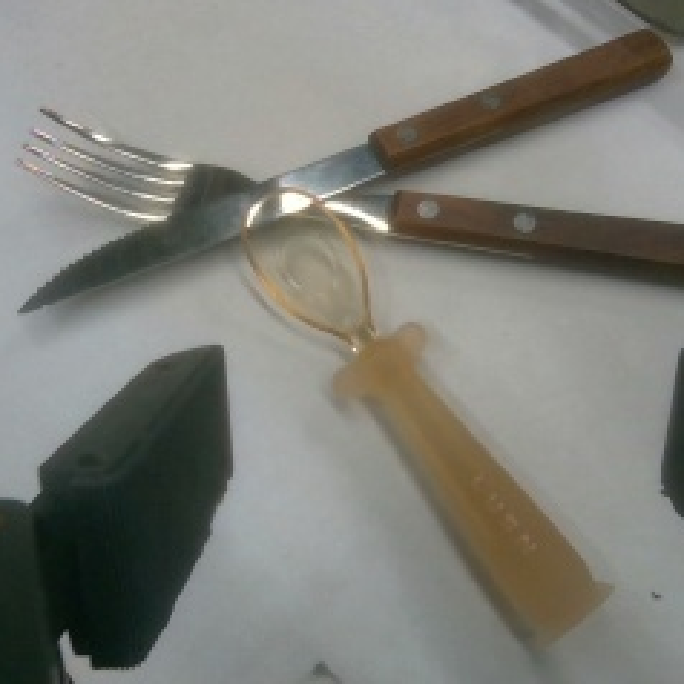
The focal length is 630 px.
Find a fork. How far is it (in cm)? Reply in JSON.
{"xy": [142, 185], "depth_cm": 19.1}
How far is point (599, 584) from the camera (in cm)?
13.3
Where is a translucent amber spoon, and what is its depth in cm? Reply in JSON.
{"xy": [303, 254], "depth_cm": 17.9}
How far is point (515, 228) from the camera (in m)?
0.170
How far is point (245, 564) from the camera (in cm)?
14.9
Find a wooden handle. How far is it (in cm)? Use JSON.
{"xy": [604, 73], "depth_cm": 18.9}
